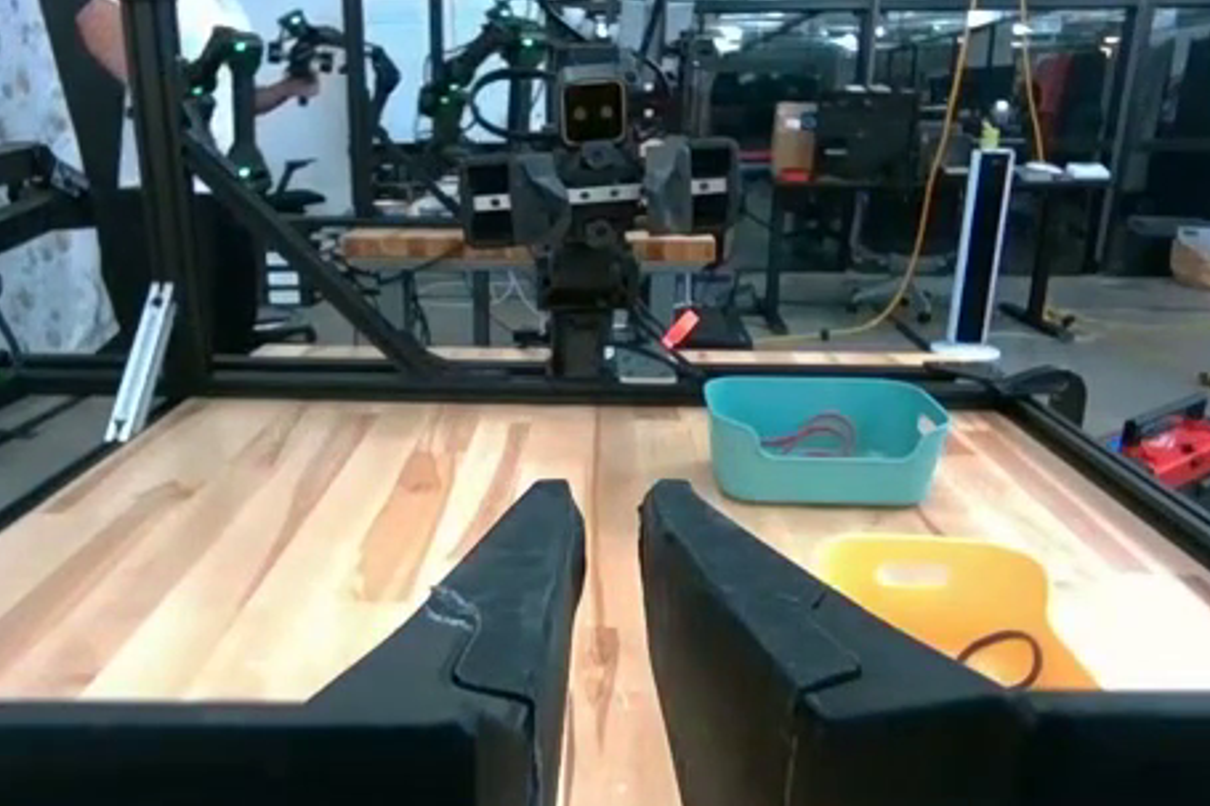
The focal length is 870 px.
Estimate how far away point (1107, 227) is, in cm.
443.7
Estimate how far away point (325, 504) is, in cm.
57.9
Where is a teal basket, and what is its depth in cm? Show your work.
Position in the image: (769, 477)
Edge pixels: (712, 436), (943, 446)
Apparent span = sqrt((943 - 712)^2 + (446 - 436)^2) = 231 px
Real span ≈ 14.3 cm
Distance = focal length * real span / apparent span = 870 * 14.3 / 231 = 53.9 cm
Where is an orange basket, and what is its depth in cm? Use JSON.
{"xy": [958, 591], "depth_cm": 39.7}
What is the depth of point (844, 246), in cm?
413.8
